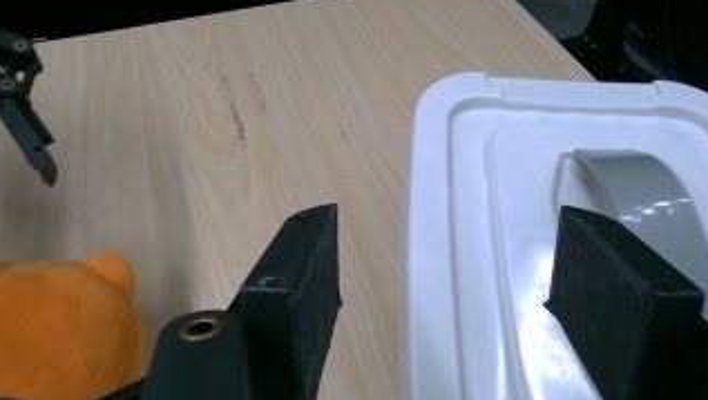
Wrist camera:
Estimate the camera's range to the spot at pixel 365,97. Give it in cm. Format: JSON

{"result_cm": 44.9}

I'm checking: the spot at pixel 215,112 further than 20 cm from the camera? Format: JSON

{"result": true}

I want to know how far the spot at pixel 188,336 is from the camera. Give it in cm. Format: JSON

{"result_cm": 6.6}

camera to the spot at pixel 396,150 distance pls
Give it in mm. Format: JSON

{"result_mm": 406}

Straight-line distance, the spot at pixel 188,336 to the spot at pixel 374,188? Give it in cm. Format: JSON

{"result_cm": 31.7}

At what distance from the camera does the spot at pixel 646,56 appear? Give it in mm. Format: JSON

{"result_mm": 1489}

